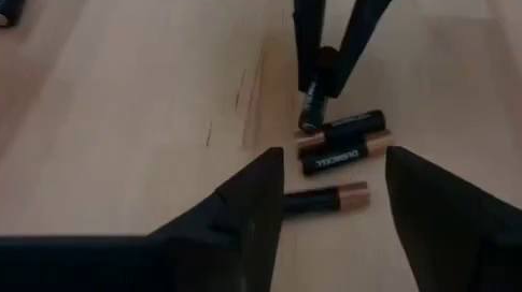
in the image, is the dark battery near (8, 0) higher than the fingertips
Yes.
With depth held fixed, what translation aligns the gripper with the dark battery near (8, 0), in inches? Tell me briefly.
Correction is 6.9 inches to the left and 1.7 inches up.
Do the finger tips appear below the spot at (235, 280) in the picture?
No.
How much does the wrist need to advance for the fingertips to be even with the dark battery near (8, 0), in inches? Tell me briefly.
4.1 inches.
